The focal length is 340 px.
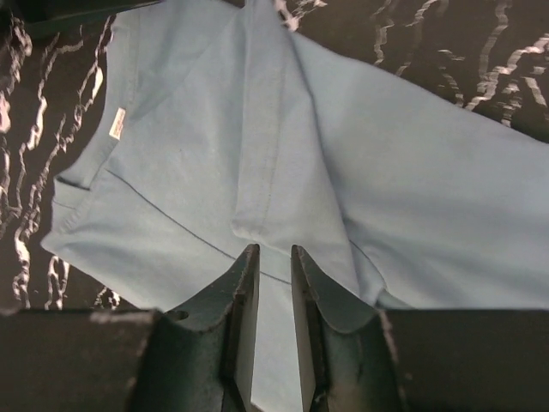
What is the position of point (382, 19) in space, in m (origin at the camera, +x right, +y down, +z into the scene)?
(0.069, -0.125, 0.219)

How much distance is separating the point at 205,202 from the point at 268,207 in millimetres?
53

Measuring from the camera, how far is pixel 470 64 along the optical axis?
0.203 m

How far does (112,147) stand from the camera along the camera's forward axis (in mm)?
291

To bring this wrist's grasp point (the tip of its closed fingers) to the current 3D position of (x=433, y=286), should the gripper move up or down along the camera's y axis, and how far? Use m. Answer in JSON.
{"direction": "down", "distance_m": 0.029}

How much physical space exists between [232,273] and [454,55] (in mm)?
195

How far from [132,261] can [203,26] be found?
0.663ft

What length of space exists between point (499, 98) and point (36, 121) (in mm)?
392

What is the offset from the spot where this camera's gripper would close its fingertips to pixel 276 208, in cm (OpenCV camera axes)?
(0.1, -2.1, 9.1)

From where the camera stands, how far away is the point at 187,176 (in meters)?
0.266

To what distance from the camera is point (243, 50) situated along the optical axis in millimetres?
250

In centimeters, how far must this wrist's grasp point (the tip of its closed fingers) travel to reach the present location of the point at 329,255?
8.2

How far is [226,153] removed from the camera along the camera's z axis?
256 millimetres

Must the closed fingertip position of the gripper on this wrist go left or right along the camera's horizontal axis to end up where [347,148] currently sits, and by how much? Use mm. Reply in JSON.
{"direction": "right", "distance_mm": 49}

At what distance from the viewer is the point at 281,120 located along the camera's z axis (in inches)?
9.49

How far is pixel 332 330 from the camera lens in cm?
6.0

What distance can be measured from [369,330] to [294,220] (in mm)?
193

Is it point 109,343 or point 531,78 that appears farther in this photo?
point 531,78

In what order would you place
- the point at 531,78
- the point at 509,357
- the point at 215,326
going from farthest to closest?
the point at 531,78 → the point at 215,326 → the point at 509,357

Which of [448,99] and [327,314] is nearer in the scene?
[327,314]

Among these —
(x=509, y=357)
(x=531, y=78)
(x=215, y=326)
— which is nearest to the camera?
(x=509, y=357)

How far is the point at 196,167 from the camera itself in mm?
263

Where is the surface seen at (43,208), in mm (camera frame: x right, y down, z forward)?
(-231, -2, 327)

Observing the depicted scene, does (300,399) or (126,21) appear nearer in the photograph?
(300,399)

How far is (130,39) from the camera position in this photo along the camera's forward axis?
0.915 feet

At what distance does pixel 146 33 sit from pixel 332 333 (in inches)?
11.66

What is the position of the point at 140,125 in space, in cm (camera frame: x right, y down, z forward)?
(-11.5, -7.0, 27.9)
